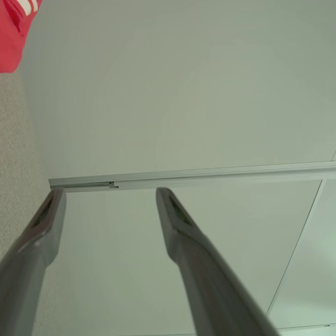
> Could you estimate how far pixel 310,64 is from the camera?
It's roughly 76.4 centimetres from the lens.
